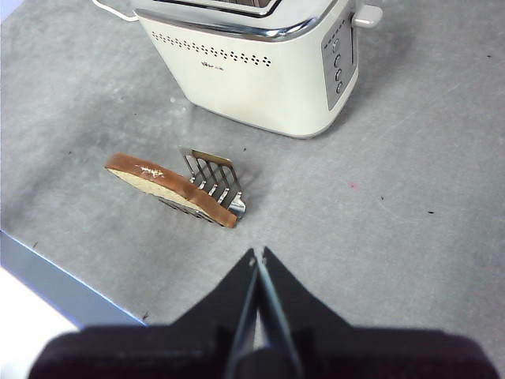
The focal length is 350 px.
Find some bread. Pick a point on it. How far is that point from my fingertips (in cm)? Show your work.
Where the fingertips would meet: pixel (261, 273), depth ≈ 12.3 cm
Bread: pixel (147, 177), depth ≈ 33.7 cm
Ahead = object depth − fingertip depth = 33.7 − 12.3 = 21.4 cm
Right of the fingertips ≈ -10.6 cm
Down from the fingertips ≈ -4.0 cm
Distance = √(ahead² + right² + down²) = √(21.4² + (-10.6)² + (-4.0)²) = 24.2 cm
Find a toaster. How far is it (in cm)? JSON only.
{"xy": [271, 65], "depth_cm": 36.5}
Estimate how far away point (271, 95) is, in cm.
41.2
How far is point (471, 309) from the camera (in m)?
0.345
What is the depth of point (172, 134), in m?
0.552
